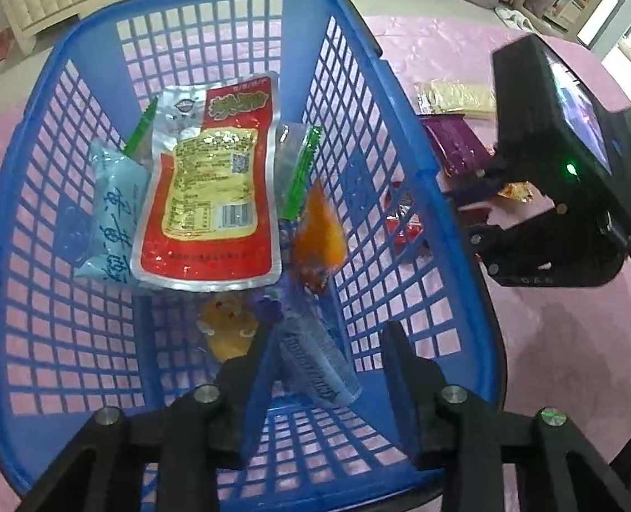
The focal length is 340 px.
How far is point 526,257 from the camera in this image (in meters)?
0.16

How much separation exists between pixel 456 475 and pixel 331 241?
0.14 m

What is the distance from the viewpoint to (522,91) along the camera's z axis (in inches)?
4.03

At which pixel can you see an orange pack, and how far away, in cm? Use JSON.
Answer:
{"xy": [320, 235], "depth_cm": 18.1}

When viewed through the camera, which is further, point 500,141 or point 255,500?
point 500,141

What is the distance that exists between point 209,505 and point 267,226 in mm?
137

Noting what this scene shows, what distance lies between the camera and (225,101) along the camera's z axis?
0.643 feet

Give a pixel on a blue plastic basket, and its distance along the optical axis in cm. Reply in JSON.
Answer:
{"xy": [440, 224], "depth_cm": 10.6}

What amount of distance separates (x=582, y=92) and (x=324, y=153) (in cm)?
15.1

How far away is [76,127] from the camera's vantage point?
0.14 meters

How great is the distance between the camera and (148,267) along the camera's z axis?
151 mm

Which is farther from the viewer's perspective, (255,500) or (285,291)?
(285,291)

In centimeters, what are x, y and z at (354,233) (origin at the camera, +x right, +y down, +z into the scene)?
(2.0, -1.1, 17.6)

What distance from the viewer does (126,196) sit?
15.6 centimetres

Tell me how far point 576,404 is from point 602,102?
1.524ft

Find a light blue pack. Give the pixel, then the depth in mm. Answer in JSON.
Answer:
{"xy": [113, 211], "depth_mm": 148}

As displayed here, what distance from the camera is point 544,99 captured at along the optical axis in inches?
3.61

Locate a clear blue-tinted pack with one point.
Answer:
[318, 357]

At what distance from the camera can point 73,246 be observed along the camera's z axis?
134mm

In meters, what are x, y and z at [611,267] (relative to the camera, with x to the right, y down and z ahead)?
(0.141, 0.007, 0.117)

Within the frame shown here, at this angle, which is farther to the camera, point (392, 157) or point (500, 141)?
point (392, 157)
